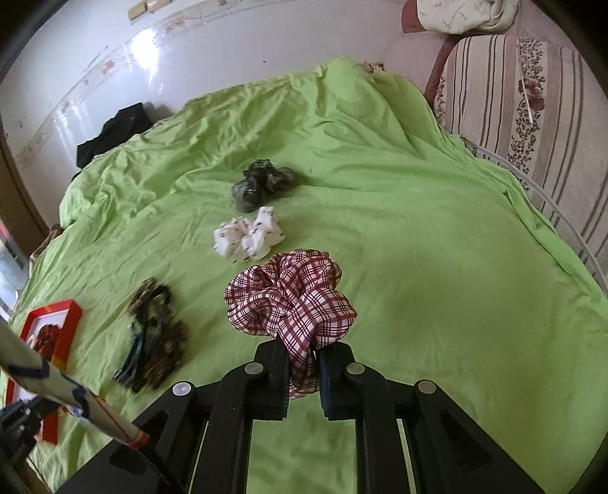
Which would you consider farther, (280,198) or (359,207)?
(280,198)

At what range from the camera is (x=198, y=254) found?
1.020 feet

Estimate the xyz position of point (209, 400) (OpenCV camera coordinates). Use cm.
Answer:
(-3.0, 4.5, 6.3)

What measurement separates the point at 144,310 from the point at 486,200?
1.592ft

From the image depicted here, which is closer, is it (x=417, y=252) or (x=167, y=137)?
(x=417, y=252)

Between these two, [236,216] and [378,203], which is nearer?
[378,203]

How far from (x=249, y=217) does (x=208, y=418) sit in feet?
1.045

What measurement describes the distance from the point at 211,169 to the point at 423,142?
41.9 cm

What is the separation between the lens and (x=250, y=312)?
116 millimetres

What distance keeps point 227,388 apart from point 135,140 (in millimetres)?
663

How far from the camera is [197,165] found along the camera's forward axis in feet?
1.430

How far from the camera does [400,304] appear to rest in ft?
0.643

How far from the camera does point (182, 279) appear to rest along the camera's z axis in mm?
283

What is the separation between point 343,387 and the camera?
0.071m

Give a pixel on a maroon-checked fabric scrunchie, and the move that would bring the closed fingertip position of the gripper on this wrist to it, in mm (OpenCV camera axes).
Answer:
[290, 300], offset (-5, -19, -18)

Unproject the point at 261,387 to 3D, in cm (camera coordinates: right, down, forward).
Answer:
(-1.3, 4.2, 7.0)

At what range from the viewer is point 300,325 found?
94 mm

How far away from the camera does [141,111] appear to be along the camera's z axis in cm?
50.8
